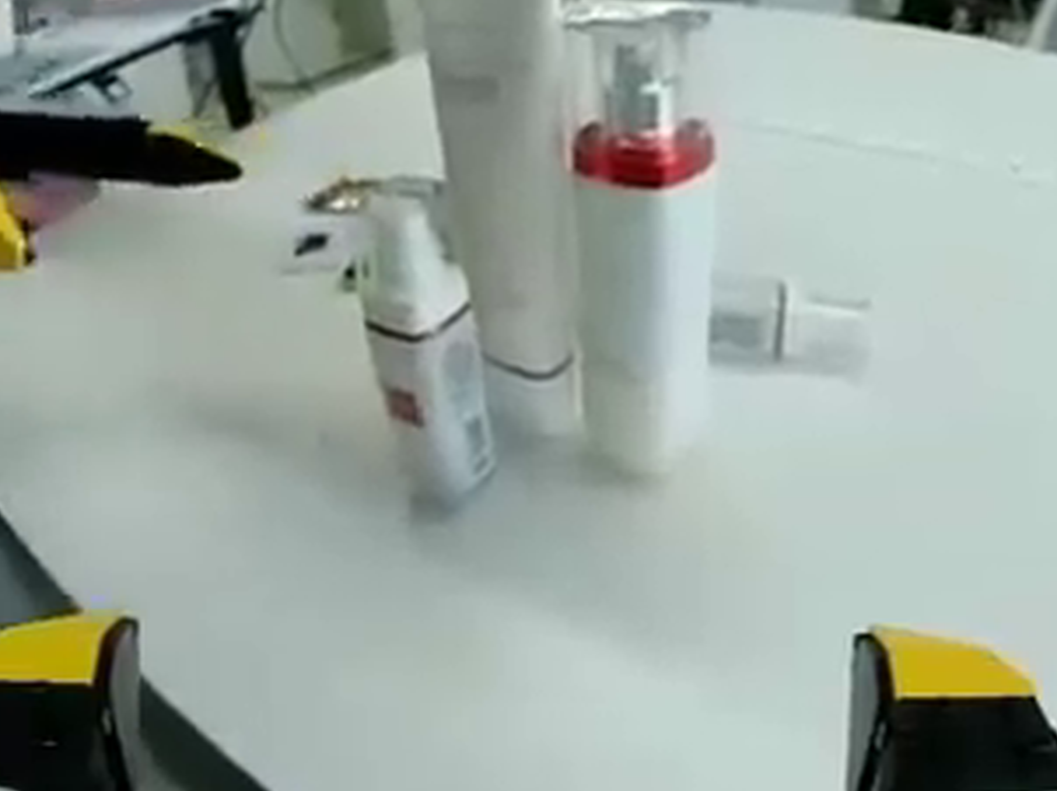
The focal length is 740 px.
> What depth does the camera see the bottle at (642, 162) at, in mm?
Roughly 208 mm.
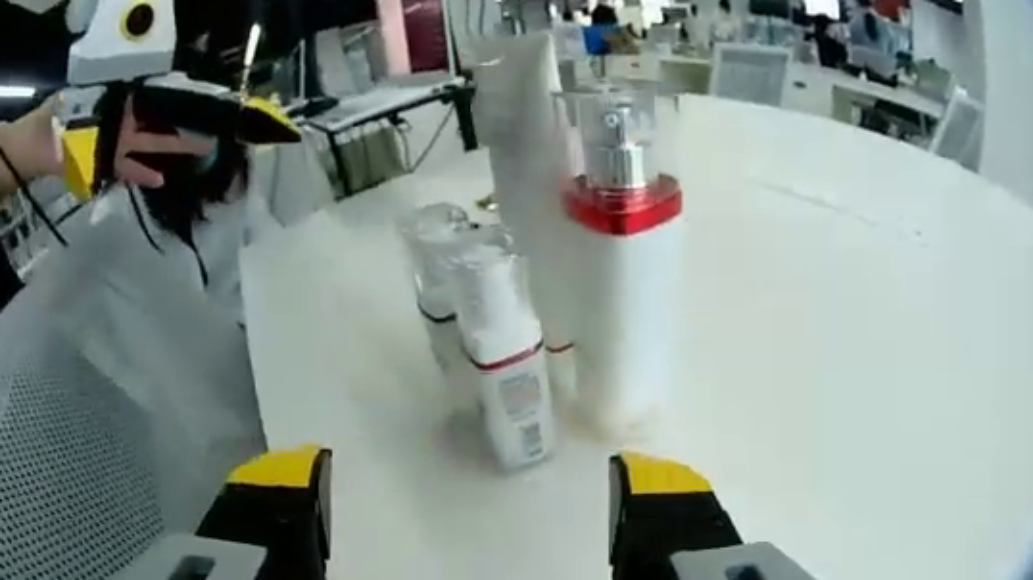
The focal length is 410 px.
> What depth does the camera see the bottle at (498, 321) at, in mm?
Roughly 136 mm.
